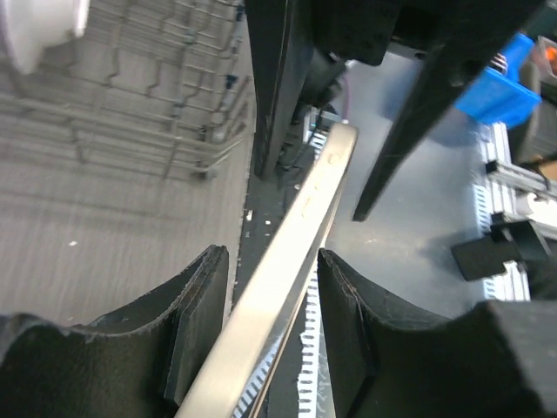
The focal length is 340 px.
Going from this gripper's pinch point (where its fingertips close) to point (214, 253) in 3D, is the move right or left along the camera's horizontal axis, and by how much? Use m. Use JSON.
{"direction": "left", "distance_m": 0.021}

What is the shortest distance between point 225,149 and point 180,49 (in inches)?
9.67

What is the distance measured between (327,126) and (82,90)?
0.36 m

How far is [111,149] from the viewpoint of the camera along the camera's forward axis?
420 millimetres

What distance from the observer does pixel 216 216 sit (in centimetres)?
45.1

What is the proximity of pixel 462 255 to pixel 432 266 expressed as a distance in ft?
0.21

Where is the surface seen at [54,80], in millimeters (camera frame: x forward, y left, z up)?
(413, 275, 159)

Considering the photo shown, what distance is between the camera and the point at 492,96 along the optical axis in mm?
660

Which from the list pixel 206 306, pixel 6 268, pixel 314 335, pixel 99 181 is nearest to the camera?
pixel 206 306

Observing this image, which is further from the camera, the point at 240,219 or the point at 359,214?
the point at 240,219

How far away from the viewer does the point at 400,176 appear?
1.985 feet

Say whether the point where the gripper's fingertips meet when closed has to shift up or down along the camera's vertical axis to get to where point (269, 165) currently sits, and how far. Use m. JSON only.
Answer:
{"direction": "up", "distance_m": 0.041}

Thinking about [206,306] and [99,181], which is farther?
[99,181]

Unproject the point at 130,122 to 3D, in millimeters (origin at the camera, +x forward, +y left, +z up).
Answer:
(436, 190, 113)

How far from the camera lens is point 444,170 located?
65.6 cm

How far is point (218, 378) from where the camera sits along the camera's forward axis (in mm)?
88

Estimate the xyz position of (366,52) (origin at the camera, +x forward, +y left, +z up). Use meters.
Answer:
(0.167, -0.043, 0.078)

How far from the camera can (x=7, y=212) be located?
1.177 feet

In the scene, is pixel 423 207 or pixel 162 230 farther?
pixel 423 207

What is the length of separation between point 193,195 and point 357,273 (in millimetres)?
368

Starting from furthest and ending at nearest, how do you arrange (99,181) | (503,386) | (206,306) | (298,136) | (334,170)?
(298,136)
(99,181)
(334,170)
(206,306)
(503,386)

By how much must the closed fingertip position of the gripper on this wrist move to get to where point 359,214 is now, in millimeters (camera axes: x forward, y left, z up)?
(16, -42, 16)

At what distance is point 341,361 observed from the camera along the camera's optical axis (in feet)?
0.32

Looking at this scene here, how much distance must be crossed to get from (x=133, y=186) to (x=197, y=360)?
1.216 feet

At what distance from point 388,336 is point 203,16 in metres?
0.56

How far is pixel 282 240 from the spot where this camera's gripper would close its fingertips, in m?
0.04

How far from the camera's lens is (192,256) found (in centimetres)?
42.5
